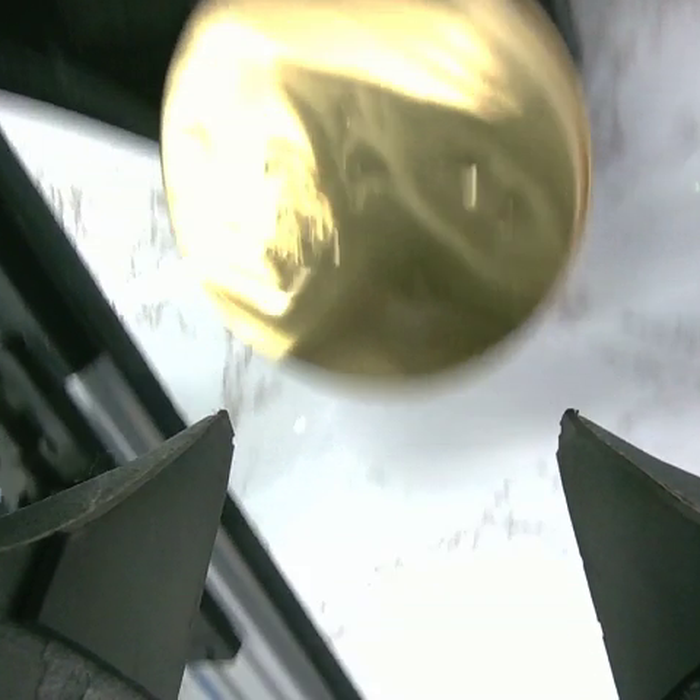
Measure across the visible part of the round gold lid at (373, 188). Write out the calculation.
Physical size ~ 8.1 cm
Edges: (166, 188), (588, 188)
Size in the image = 588 - 166 = 422 px
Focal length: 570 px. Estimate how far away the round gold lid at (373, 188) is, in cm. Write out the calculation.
Depth = focal length * physical size / size in the image = 570 * 8.1 / 422 = 10.9 cm
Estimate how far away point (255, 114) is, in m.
0.10
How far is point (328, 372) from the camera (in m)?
0.12
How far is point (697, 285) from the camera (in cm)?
16.3
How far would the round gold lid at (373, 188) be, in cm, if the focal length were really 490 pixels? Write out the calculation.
Depth = focal length * physical size / size in the image = 490 * 8.1 / 422 = 9.4 cm
